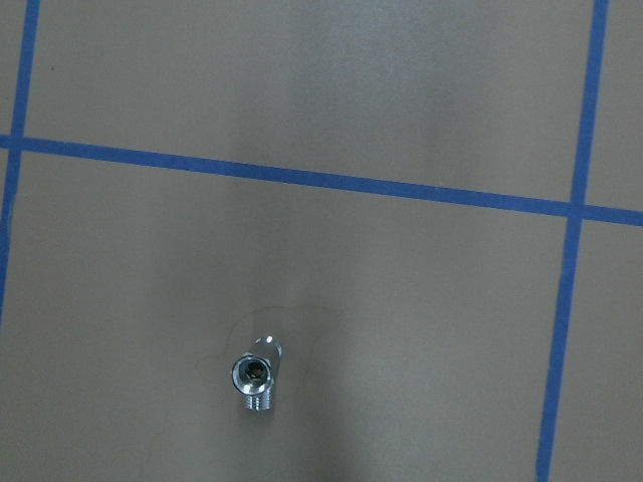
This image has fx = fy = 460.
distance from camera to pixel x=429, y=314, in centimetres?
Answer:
32.7 cm
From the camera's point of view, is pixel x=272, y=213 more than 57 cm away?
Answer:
no
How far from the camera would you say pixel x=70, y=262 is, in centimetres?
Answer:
33.8 cm
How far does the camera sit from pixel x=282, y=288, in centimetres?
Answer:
33.1 cm
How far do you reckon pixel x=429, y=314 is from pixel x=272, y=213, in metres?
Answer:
0.132 m
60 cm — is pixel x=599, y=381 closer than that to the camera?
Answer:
yes
